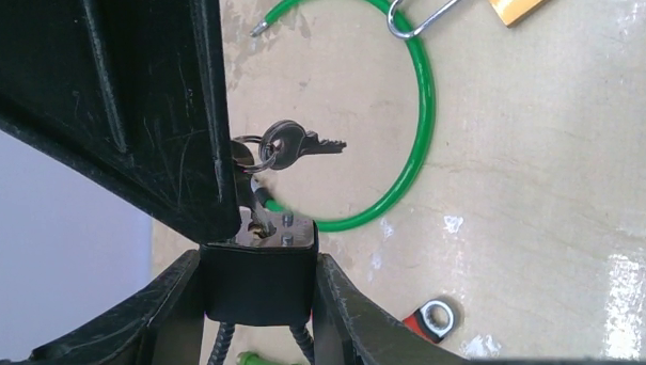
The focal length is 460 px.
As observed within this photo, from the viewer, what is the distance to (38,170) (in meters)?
0.645

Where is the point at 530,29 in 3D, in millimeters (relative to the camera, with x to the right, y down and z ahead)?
(165, -123, 381)

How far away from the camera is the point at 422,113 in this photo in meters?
0.430

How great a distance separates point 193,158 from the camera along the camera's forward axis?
10.7cm

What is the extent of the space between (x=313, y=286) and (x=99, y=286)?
722mm

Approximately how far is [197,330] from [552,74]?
352 mm

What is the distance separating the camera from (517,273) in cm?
38.9

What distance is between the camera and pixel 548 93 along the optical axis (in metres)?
0.373

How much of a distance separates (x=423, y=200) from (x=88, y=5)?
1.265 feet

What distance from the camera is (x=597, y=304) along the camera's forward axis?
1.160 feet

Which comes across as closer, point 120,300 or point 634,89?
point 634,89

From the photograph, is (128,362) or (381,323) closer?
(128,362)

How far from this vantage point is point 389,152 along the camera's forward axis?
0.463m

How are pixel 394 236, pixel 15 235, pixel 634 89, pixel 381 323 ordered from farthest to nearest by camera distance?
pixel 15 235 > pixel 394 236 > pixel 634 89 > pixel 381 323

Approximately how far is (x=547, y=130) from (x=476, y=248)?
0.112 metres

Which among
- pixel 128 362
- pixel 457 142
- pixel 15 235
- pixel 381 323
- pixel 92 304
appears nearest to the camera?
pixel 128 362

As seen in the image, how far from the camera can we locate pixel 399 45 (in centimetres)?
45.4

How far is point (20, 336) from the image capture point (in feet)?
2.112

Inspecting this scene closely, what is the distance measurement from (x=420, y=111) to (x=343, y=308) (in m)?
0.359

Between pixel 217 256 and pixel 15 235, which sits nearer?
pixel 217 256

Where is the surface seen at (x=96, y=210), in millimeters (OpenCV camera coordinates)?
(-370, 46, 718)

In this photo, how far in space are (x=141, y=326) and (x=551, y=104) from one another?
14.55 inches

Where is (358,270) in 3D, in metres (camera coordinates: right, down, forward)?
(0.036, 0.093, 0.489)
